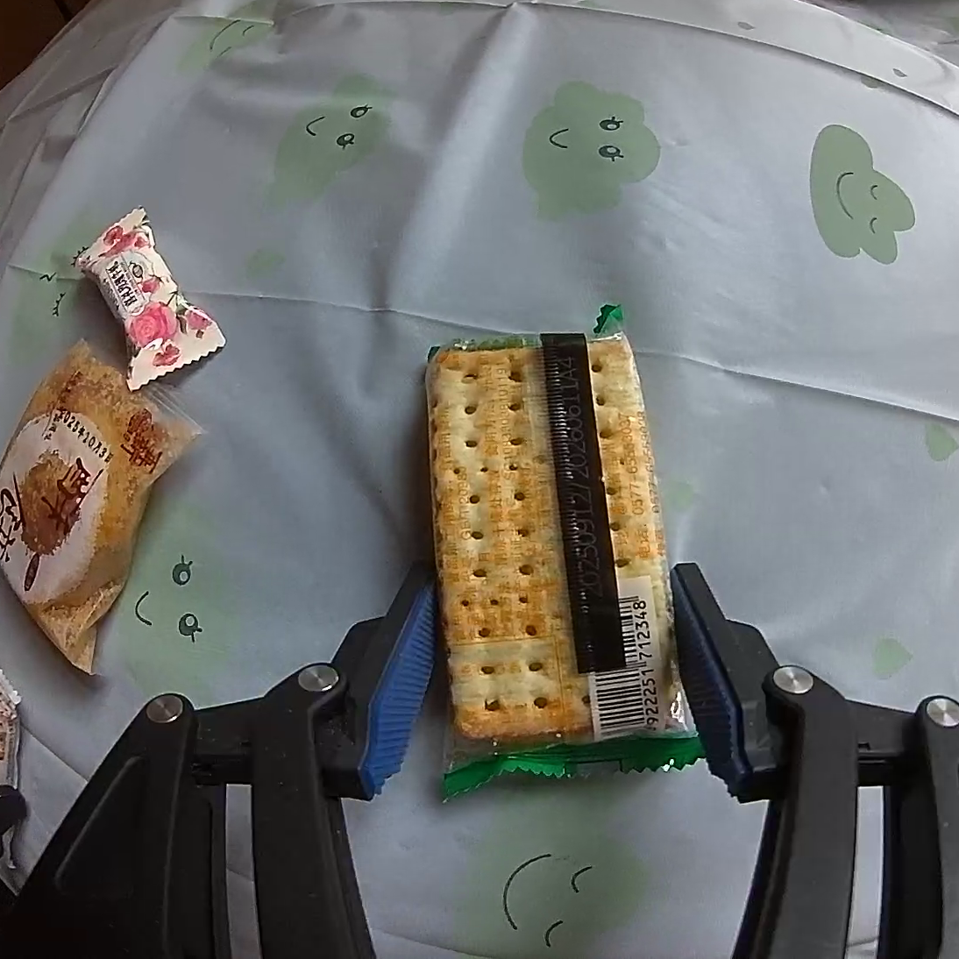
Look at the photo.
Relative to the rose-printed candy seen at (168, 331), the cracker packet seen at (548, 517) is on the right in the image.
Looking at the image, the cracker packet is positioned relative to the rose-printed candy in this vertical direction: down.
